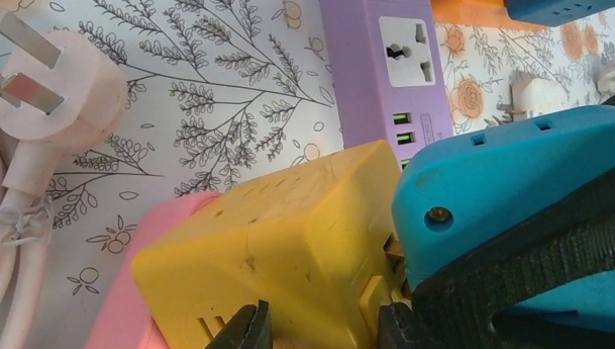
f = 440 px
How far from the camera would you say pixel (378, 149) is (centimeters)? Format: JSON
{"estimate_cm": 12.6}

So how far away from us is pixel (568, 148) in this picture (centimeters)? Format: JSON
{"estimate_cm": 7.8}

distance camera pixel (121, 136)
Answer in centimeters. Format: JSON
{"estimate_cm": 16.4}

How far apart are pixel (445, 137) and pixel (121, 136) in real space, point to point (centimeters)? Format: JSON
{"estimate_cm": 15.2}

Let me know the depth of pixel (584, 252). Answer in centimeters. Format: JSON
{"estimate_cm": 7.2}

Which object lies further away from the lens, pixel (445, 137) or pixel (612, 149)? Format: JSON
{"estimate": "pixel (445, 137)"}

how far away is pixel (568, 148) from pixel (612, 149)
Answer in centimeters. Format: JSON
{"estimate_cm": 0.7}

